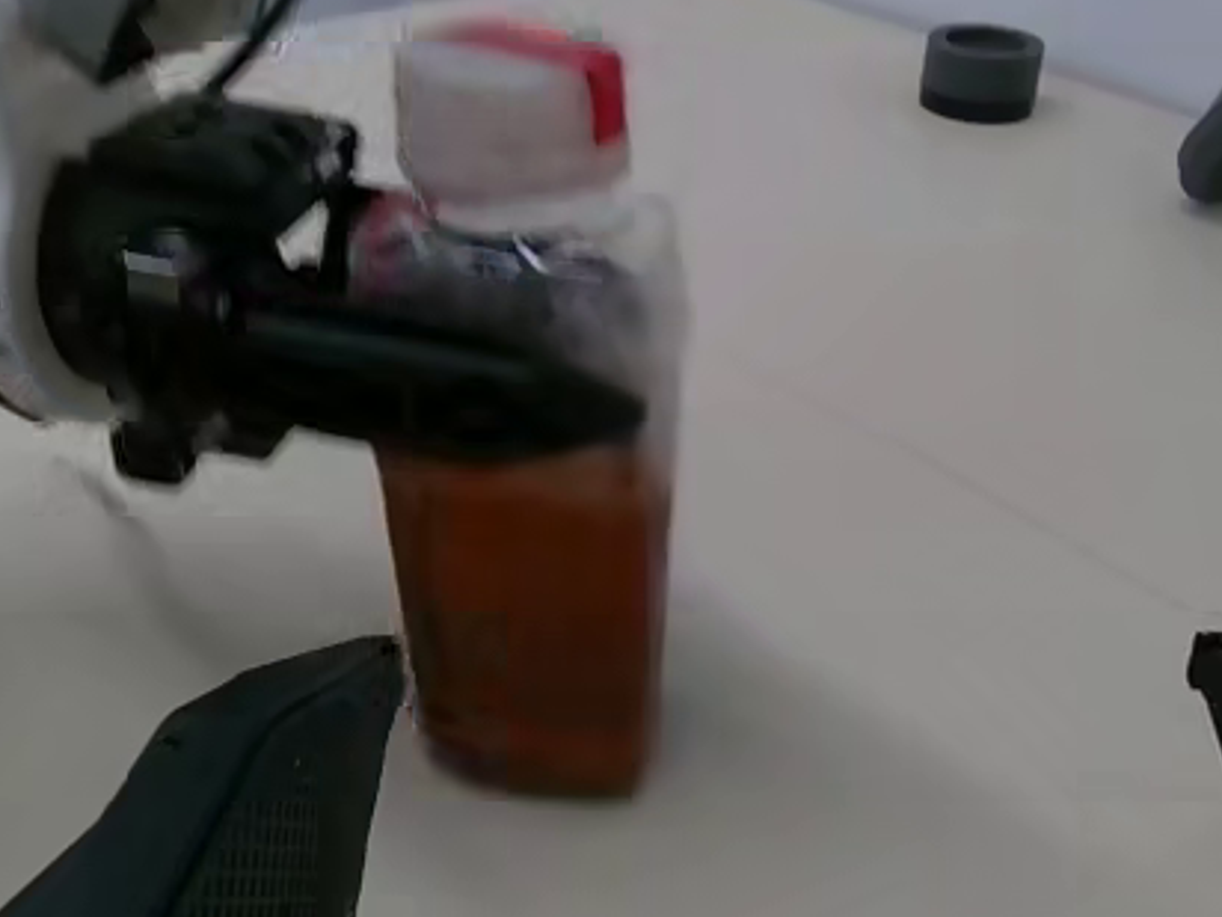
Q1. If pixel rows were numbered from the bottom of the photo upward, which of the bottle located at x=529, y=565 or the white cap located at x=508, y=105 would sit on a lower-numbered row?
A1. the bottle

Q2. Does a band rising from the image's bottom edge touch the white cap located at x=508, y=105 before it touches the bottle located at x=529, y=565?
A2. no

